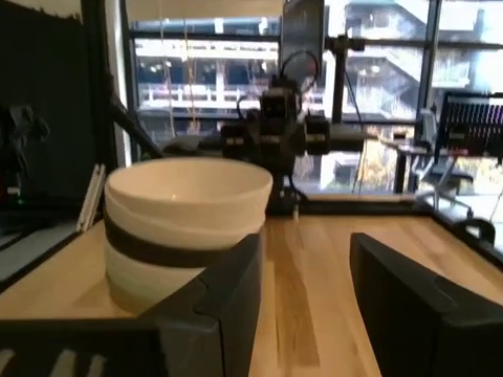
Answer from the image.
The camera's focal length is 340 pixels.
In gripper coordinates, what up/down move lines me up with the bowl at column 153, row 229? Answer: Down 6.6 cm.
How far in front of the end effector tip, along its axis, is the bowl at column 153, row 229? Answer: 14.0 cm.
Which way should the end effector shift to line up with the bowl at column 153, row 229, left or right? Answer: Left.
